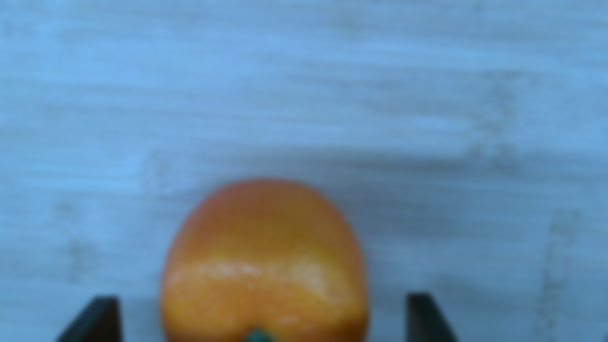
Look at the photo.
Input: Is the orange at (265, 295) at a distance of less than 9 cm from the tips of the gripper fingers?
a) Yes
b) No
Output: a)
